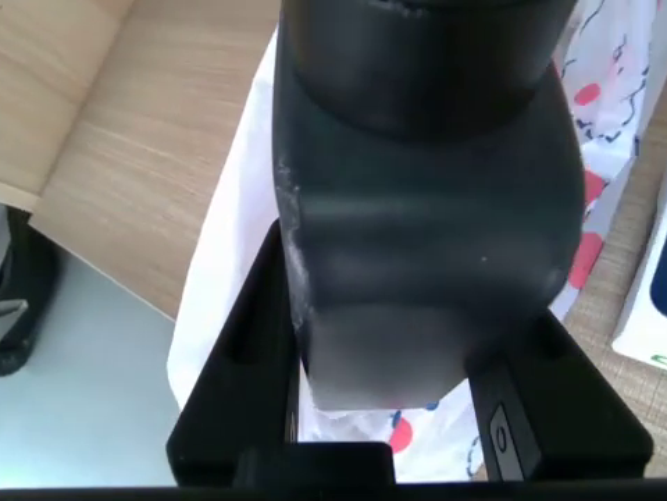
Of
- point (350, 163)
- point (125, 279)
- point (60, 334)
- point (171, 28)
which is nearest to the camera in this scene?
point (350, 163)

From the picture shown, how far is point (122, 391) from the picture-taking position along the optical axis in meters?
1.283

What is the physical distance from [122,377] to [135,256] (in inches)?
40.82

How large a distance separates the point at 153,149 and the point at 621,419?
18.46 inches

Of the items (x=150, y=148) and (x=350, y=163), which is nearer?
(x=350, y=163)

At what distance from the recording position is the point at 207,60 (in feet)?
1.532

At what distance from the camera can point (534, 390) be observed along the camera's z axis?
7.7 cm

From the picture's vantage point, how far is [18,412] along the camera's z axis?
1429 millimetres

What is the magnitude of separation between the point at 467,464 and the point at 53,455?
1.479 metres

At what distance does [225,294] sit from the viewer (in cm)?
22.8

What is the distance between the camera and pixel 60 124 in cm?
52.3

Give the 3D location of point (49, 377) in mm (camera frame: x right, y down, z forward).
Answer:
(-891, 399, 1423)

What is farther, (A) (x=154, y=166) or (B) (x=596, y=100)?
(A) (x=154, y=166)

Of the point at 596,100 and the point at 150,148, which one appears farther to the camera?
the point at 150,148

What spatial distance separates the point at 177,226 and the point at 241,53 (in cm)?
18.2

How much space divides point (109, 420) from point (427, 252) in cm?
144.4

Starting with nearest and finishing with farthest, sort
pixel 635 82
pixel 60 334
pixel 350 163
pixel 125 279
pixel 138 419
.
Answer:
pixel 350 163
pixel 635 82
pixel 125 279
pixel 138 419
pixel 60 334

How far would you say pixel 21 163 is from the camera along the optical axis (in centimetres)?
50.7

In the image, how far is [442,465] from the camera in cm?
21.3

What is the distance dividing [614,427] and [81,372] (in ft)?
5.158

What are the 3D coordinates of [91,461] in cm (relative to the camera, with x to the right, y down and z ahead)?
(-66.5, 57.8, 124.4)

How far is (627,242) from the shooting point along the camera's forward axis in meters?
0.246

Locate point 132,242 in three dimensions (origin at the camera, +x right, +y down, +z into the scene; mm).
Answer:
(-190, -8, 430)
